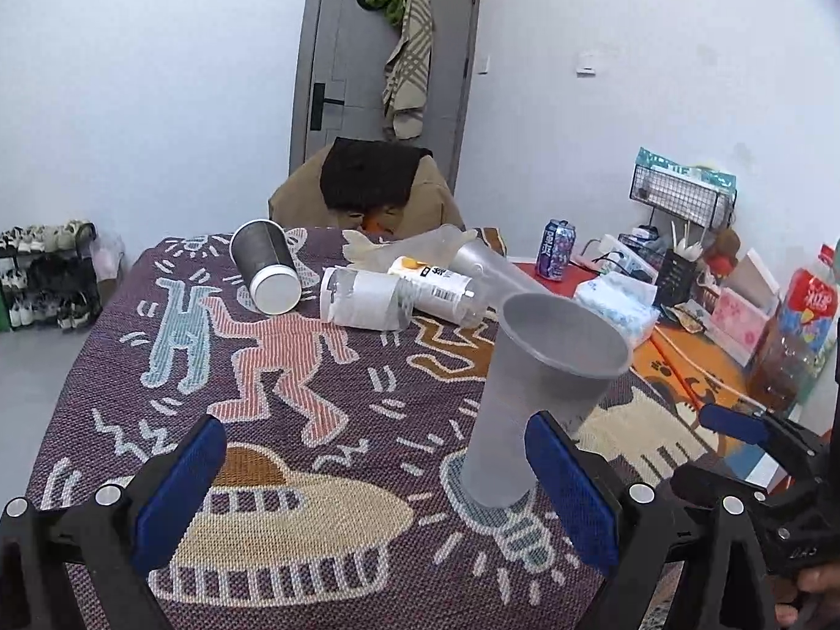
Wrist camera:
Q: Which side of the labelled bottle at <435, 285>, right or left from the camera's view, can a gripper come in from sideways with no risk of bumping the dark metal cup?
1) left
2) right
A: 2) right
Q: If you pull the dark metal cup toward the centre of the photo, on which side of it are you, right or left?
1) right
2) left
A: 1) right
